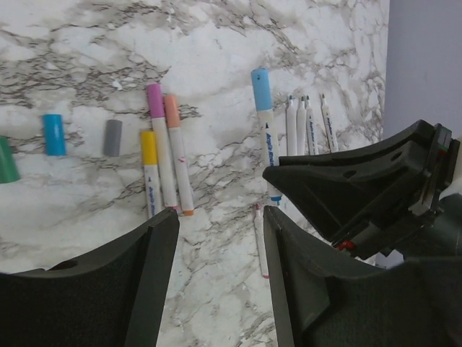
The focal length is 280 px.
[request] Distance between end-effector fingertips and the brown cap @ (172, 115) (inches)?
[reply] It measures 6.1 in.
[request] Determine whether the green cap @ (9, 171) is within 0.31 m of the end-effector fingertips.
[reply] yep
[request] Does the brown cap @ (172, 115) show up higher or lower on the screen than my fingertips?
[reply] The brown cap @ (172, 115) is higher in the image.
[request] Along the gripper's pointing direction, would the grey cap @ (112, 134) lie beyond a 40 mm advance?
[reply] yep
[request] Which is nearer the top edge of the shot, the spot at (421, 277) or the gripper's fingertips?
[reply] The gripper's fingertips are closer to the top edge than the spot at (421, 277).
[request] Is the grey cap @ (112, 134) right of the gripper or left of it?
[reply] Should be left.
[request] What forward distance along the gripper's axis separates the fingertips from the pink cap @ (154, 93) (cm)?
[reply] 14.3 cm.
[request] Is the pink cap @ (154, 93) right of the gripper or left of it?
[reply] Left, that's it.
